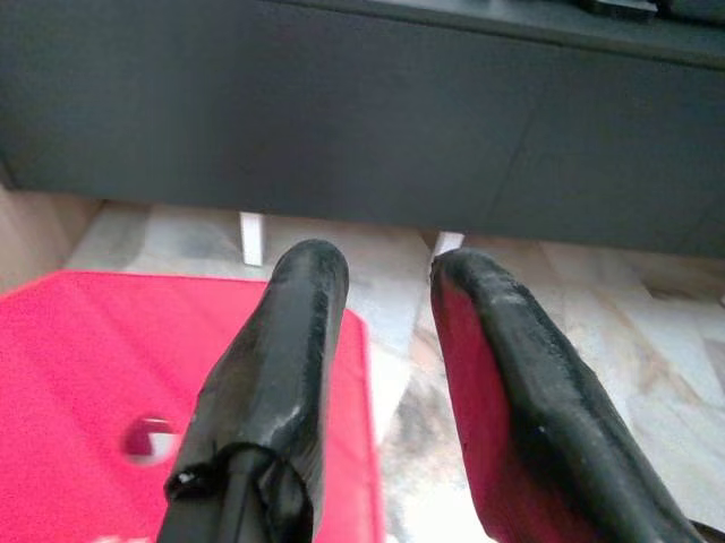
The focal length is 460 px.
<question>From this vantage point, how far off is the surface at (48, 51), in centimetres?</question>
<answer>53.9 centimetres</answer>
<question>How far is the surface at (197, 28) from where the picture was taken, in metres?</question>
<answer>0.527 metres</answer>
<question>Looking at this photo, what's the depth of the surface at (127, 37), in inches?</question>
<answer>20.9 inches</answer>
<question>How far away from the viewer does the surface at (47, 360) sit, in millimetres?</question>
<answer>259 millimetres</answer>
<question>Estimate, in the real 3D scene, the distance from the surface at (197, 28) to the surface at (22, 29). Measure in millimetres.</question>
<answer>201 millimetres</answer>
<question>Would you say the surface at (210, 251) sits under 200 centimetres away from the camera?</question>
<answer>Yep</answer>
